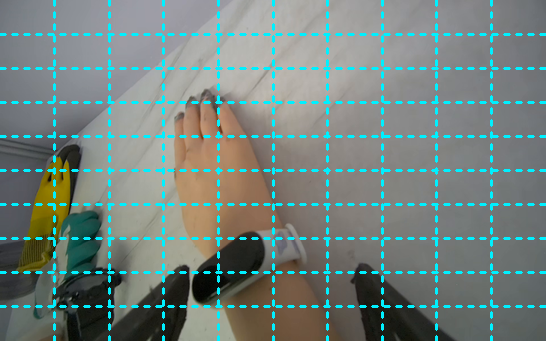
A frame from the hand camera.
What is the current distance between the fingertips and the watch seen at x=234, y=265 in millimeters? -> 19 millimetres, roughly.
